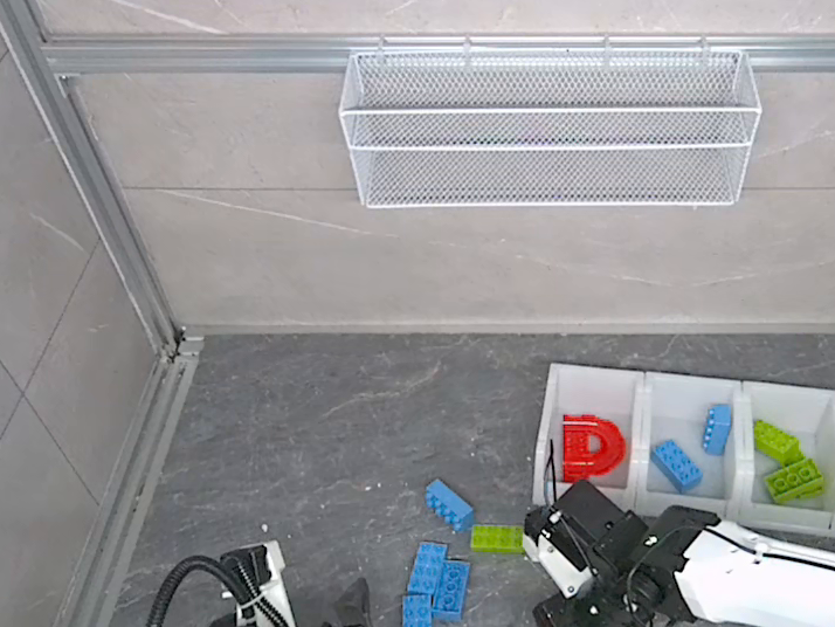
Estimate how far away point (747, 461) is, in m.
0.997
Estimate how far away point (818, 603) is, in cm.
54.9
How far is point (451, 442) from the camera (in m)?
1.110
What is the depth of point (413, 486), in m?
1.064
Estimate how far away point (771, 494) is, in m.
1.036
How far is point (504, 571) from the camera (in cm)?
98.7
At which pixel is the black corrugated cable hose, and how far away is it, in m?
(208, 563), 0.623 m
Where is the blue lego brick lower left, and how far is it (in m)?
(419, 606), 0.939 m
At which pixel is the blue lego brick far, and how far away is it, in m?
(454, 509), 1.011 m
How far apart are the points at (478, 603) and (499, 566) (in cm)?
5.1
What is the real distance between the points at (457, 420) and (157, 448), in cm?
39.9
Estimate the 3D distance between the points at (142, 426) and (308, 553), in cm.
36.9
